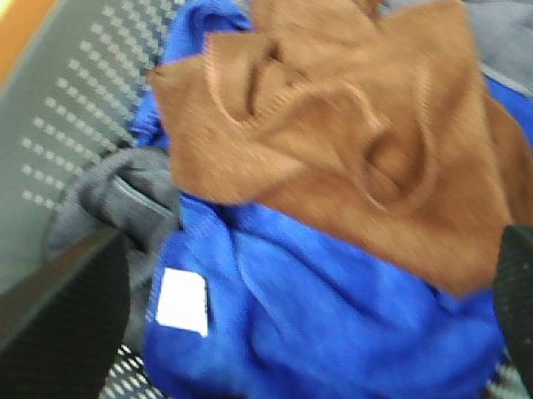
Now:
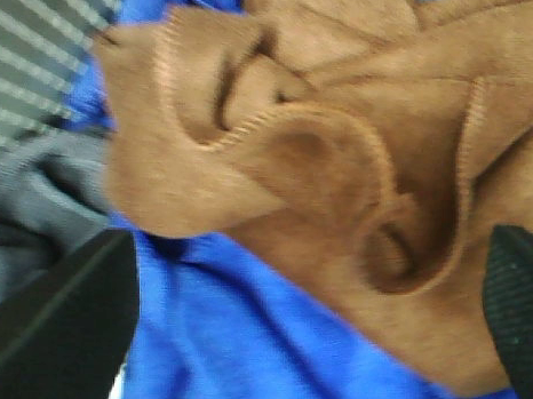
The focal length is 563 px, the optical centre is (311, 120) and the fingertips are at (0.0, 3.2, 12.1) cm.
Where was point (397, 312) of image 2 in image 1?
[401, 235]
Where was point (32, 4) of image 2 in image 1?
[100, 62]
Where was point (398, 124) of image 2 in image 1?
[374, 94]
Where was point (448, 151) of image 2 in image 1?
[412, 106]
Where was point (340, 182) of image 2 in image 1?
[342, 136]
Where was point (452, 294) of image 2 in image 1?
[437, 214]
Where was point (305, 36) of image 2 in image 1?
[301, 45]
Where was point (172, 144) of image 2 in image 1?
[219, 134]
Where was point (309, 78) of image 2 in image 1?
[307, 74]
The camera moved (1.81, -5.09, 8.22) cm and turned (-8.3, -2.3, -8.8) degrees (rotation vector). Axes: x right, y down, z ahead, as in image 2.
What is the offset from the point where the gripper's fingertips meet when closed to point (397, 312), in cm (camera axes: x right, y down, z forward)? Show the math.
Match in image 1: (401, 235)
Lens distortion: small
Corrected for the turn = (401, 235) rotated by (8.3, 2.3, 8.8) degrees = (410, 167)
Parallax in y = 167 - 312 = -145 px
Pixels from centre = 167 - 120 = 47 px
Depth = (focal length * move down - pixels from centre * move ahead) / parallax = (563 * (-5.09) - 47 * 8.22) / (-145) = (-2865.67 - 386.34) / (-145) = -3252.01 / (-145) = 22.4 cm
Right of the camera = (x - centre x) * depth / focal length = (397 - 311) * 22.4 / 563 = 3.4 cm
Down from the camera = (y - centre y) * depth / focal length = (312 - 120) * 22.4 / 563 = 7.6 cm
Offset = (right, down, depth) - fingertips = (3.4, 7.6, 22.4) - (0.0, 3.2, 12.1) = (3.4, 4.4, 10.3) cm
Would closing now pinch that exact spot? no
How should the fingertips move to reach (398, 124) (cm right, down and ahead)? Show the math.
Match in image 1: (374, 94)
Lens distortion: small
Corrected for the turn = (374, 94) rotated by (8.3, 2.3, 8.8) degrees = (408, 23)
Parallax in y = 23 - 124 = -101 px
Pixels from centre = 23 - 120 = -97 px
Depth = (focal length * move down - pixels from centre * move ahead) / parallax = (563 * (-5.09) - (-97) * 8.22) / (-101) = (-2865.67 - (-797.34)) / (-101) = -2068.33 / (-101) = 20.5 cm
Right of the camera = (x - centre x) * depth / focal length = (398 - 311) * 20.5 / 563 = 3.2 cm
Down from the camera = (y - centre y) * depth / focal length = (124 - 120) * 20.5 / 563 = 0.1 cm
Offset = (right, down, depth) - fingertips = (3.2, 0.1, 20.5) - (0.0, 3.2, 12.1) = (3.2, -3.1, 8.4) cm
Would closing now pinch that exact spot? no
